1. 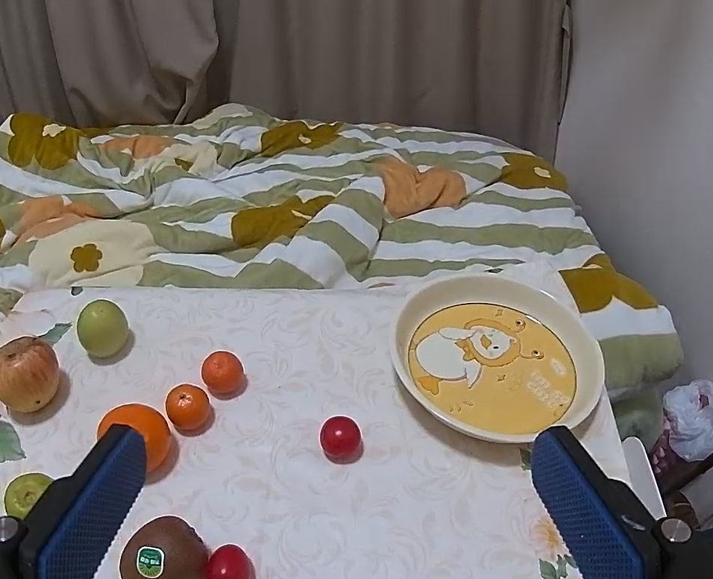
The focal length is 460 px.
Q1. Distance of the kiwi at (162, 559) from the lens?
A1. 22.7 cm

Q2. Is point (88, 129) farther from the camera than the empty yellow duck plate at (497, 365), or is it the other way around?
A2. point (88, 129)

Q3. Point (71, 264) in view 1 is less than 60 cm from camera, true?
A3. nope

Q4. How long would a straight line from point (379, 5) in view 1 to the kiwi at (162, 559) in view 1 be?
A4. 145.3 cm

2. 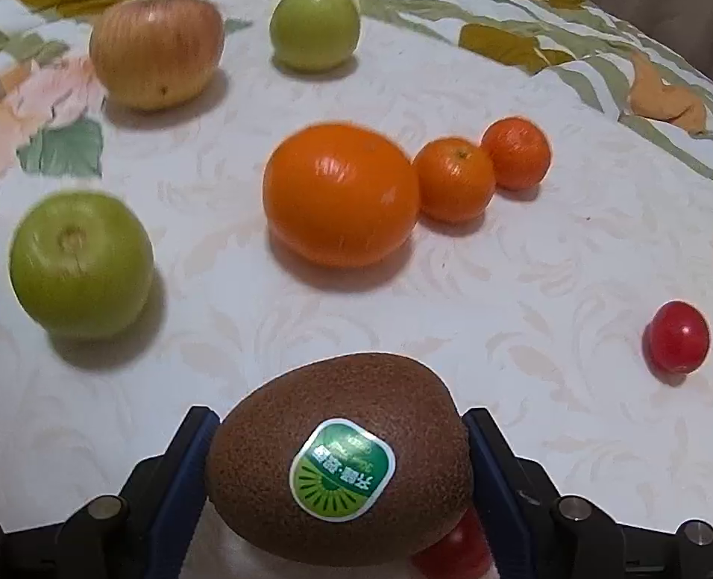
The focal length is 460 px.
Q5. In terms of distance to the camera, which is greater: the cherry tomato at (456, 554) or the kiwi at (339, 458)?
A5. the cherry tomato

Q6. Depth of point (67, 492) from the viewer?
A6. 11.9 cm

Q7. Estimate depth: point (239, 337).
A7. 15.9 cm

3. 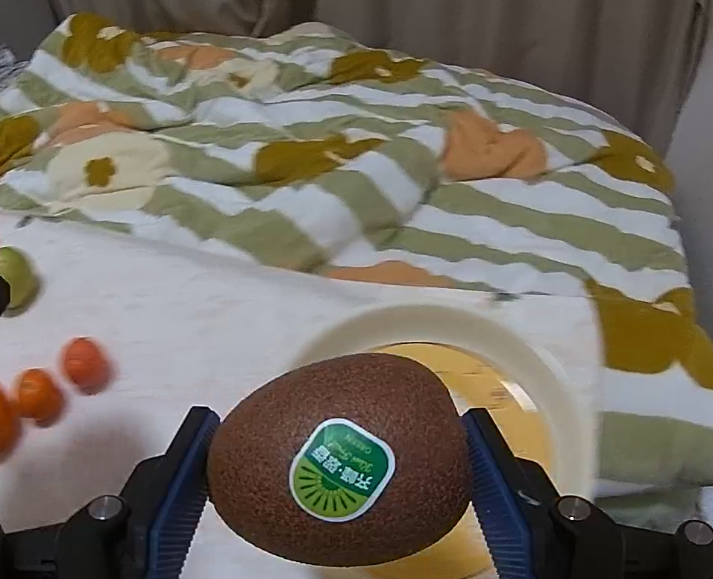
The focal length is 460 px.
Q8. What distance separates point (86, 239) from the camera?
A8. 39.0 cm

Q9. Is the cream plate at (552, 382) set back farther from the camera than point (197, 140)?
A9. nope

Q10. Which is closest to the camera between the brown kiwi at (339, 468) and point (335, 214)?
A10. the brown kiwi at (339, 468)

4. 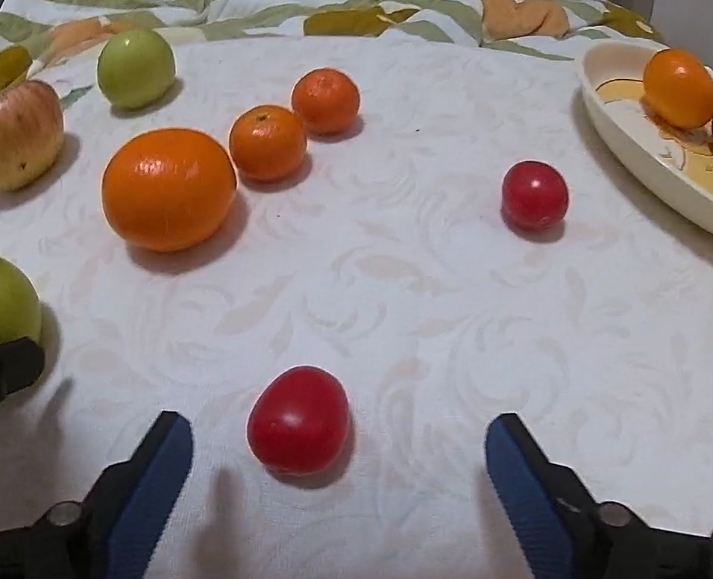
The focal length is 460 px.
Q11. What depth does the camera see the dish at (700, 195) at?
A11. 16.8 cm

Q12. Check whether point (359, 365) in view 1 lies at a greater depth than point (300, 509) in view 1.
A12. yep

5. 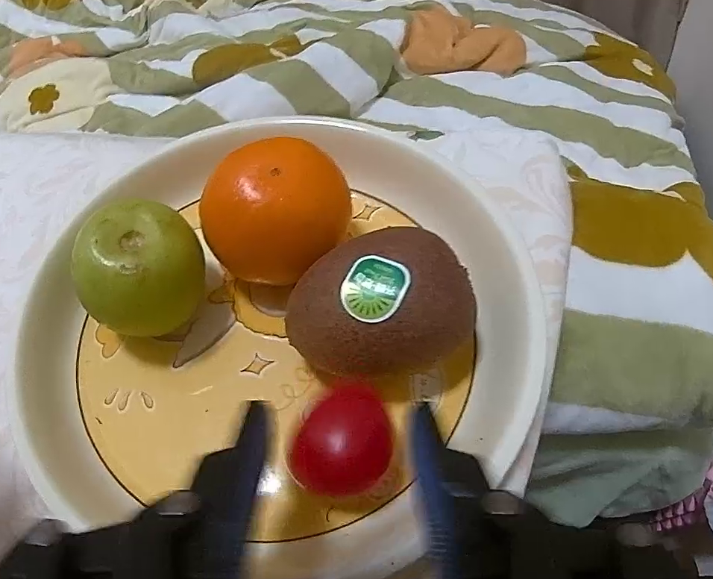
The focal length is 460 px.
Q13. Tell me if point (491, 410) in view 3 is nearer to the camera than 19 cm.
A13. nope

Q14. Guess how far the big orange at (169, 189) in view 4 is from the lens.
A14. 16.3 cm

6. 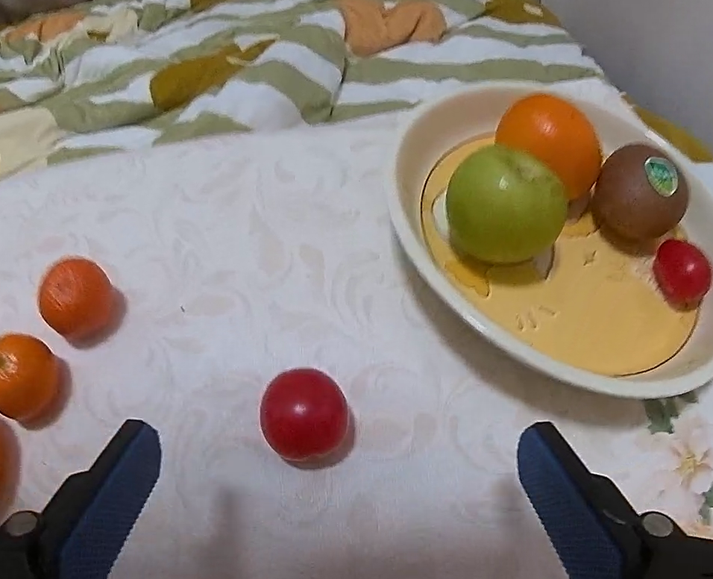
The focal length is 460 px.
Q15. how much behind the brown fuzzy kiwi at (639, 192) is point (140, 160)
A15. 6.6 cm

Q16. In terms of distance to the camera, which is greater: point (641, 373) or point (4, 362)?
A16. point (641, 373)

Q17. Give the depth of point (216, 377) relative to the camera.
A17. 17.7 cm

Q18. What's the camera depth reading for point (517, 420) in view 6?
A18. 17.0 cm

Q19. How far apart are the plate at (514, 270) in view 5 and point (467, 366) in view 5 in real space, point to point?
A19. 3.9 cm

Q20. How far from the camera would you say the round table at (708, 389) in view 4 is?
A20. 15.0 cm

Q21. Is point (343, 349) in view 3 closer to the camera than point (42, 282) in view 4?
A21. nope

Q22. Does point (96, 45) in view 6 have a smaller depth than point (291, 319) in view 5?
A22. nope

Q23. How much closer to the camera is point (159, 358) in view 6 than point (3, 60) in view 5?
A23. 52.6 cm

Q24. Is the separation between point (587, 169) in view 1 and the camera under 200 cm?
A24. yep

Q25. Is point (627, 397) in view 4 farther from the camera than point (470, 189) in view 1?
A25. nope

